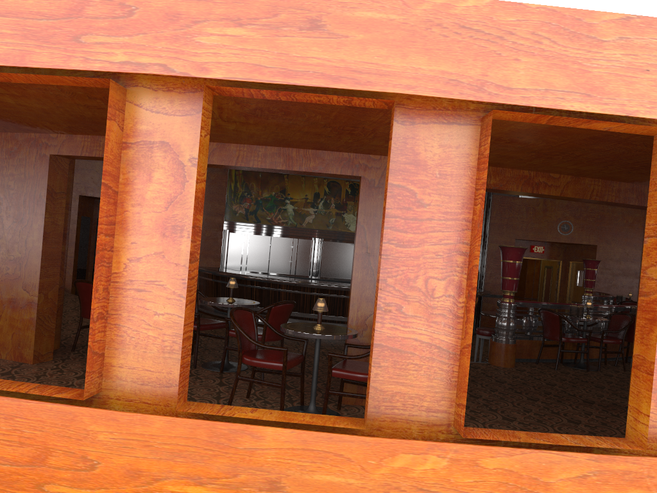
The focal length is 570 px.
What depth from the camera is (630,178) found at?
16.9 ft

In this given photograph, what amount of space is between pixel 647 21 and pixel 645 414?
1726 mm

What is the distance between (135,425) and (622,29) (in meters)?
2.70

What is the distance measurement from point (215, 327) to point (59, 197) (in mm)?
2071

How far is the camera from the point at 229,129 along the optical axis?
4515 millimetres

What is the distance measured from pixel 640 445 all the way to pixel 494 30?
6.43 ft

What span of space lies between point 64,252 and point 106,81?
4.24 meters

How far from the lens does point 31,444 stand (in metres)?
2.51

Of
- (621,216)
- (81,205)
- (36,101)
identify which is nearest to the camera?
(36,101)

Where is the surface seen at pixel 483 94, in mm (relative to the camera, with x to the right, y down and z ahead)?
(659, -681, 2419)

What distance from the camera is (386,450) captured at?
2426 millimetres

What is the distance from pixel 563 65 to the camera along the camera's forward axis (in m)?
2.43

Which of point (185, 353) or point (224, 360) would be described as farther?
point (224, 360)

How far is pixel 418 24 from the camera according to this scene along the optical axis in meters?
2.40

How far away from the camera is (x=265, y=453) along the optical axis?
244cm

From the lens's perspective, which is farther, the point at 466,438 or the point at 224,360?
the point at 224,360

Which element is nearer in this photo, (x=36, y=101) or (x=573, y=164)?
(x=36, y=101)

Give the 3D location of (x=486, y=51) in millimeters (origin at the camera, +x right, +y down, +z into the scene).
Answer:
(669, -863, 2415)

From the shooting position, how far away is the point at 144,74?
268 cm

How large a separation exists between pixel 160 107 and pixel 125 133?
0.21 m

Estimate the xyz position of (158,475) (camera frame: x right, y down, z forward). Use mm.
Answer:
(-734, 955, 2461)

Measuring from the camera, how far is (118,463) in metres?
2.47

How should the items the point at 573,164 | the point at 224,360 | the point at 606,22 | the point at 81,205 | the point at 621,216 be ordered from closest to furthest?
the point at 606,22
the point at 573,164
the point at 224,360
the point at 81,205
the point at 621,216
